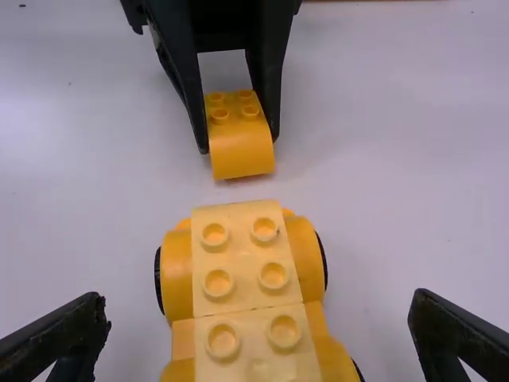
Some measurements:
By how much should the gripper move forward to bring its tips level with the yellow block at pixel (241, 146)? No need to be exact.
8 cm
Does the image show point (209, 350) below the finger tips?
yes
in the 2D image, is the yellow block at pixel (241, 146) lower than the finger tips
no
